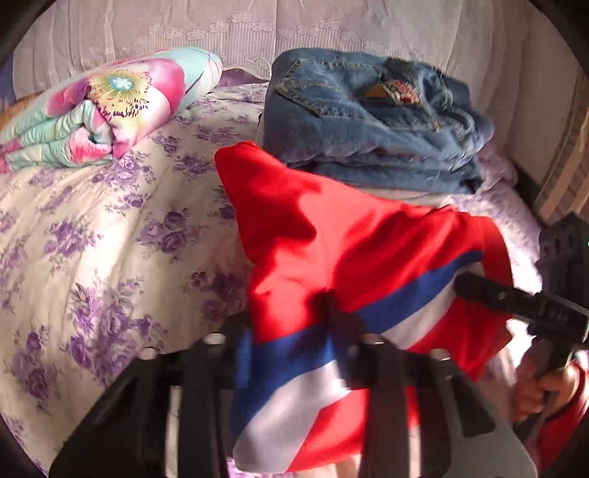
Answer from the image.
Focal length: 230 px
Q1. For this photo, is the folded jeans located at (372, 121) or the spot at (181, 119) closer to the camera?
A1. The folded jeans located at (372, 121) is closer to the camera.

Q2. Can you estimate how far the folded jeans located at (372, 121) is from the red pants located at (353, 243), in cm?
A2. Estimated: 8.6cm.

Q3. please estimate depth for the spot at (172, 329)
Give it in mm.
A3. About 109mm.

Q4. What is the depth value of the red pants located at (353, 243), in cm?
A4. 13.8cm, roughly.

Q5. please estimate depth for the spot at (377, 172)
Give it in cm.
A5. The spot at (377, 172) sits about 15.9cm away.

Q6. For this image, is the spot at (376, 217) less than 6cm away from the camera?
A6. no

